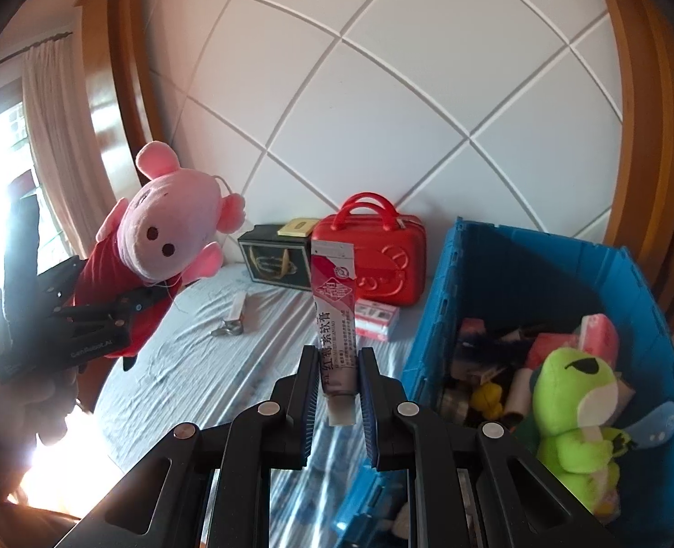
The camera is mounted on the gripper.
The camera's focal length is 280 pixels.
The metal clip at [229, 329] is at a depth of 30 inches.
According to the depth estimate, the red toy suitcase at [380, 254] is 27 inches from the camera.
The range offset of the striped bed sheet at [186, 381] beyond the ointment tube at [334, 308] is 20 inches.
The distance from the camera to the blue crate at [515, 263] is 20 inches.
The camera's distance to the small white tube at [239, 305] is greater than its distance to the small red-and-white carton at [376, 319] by 7 inches.
